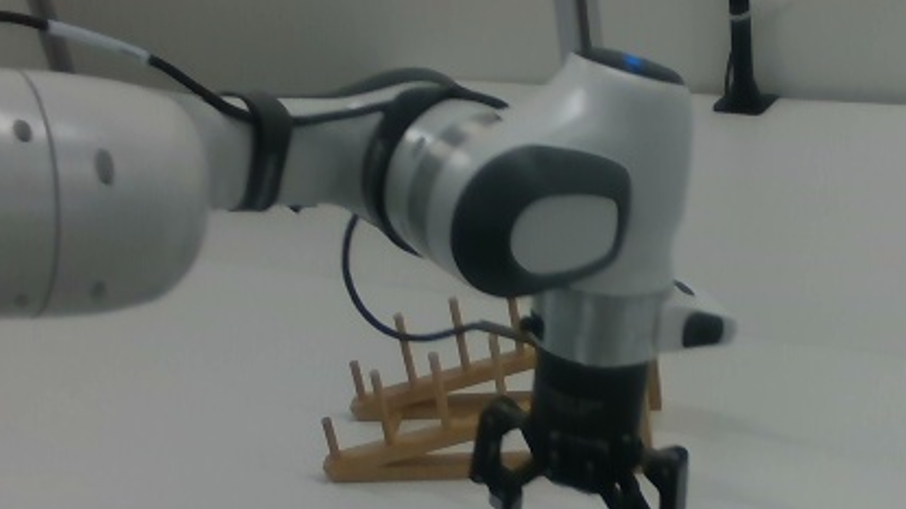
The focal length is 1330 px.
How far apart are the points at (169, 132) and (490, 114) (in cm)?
20.4
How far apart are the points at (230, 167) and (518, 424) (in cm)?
27.3
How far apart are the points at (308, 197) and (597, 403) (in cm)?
21.5
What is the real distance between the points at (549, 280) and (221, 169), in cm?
18.6
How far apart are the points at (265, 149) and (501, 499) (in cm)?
30.1
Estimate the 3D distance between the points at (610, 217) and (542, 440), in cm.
19.7
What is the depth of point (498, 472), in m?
0.914
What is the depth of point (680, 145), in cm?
76.2
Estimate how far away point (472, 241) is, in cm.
70.7
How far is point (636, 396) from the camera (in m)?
0.837
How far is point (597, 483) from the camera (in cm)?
86.7
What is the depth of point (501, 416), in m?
0.888
